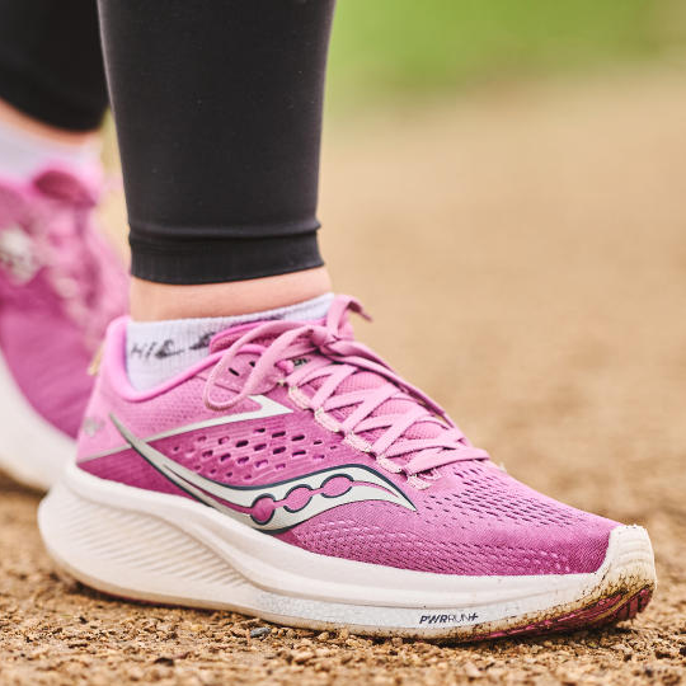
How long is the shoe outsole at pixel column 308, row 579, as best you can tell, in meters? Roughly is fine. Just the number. 0.26
